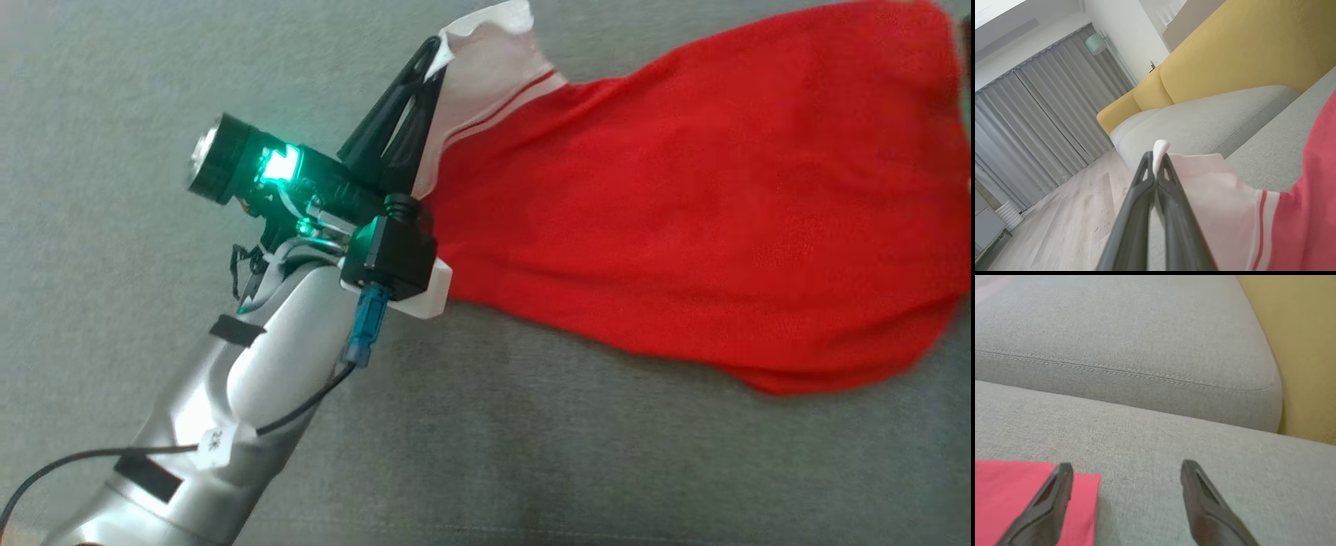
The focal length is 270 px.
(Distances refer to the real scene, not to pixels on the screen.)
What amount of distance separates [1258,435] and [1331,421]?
162 mm

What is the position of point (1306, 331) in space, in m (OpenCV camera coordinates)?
(0.222, -0.115, 0.441)

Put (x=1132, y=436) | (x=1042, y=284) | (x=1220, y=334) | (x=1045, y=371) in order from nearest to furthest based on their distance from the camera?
(x=1132, y=436) < (x=1045, y=371) < (x=1220, y=334) < (x=1042, y=284)

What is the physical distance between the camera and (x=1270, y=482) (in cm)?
20.4

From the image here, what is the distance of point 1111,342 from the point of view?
0.393 m

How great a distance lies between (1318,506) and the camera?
19.3cm

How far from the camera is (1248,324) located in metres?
0.524

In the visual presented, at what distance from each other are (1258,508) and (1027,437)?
172mm

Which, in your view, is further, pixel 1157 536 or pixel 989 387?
pixel 989 387

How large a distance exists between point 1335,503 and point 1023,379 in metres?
0.377

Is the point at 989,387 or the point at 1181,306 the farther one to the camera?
the point at 1181,306

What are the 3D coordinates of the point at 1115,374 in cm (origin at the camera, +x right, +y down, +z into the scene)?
(-5.5, -4.9, 37.1)

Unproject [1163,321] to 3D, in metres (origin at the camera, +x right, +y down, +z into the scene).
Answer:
(0.011, -0.138, 0.448)

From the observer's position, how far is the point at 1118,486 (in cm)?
16.9

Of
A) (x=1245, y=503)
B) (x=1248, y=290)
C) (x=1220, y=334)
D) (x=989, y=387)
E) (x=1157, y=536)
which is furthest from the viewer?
(x=1248, y=290)

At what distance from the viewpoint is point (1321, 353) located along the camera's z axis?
0.395 meters

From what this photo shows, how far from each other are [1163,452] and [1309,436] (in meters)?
0.275

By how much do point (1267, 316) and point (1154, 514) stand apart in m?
0.574

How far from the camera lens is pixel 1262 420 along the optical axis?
0.403 metres

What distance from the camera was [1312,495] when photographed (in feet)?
0.662

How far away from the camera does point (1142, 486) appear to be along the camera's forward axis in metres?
0.173

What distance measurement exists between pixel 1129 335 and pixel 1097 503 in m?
0.299

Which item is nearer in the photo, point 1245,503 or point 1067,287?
point 1245,503
